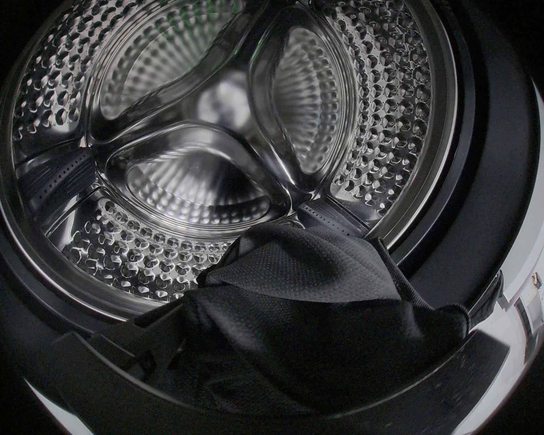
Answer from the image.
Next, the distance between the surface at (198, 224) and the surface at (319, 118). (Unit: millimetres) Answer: 326
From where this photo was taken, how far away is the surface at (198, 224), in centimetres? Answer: 27.7
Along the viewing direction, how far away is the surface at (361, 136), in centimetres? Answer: 23.5
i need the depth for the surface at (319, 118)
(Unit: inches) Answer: 10.1
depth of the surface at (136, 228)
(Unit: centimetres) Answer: 20.3
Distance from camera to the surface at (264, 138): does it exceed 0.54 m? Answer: no
